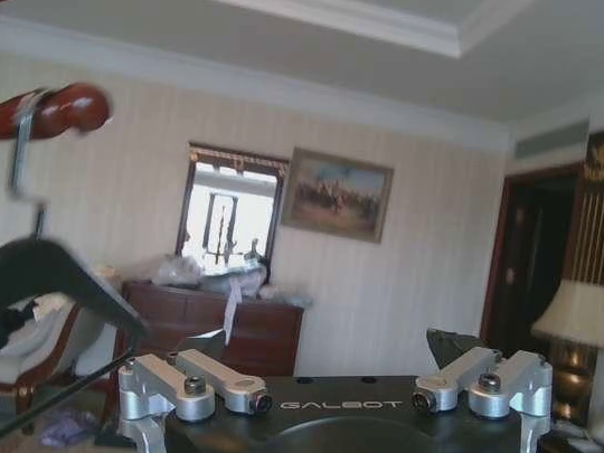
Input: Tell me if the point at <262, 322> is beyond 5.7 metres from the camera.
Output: no
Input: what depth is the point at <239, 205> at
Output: 3.33 metres
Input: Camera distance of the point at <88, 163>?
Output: 3.23 metres
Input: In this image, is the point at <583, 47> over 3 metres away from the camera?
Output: no
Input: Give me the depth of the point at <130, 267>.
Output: 3.11 metres
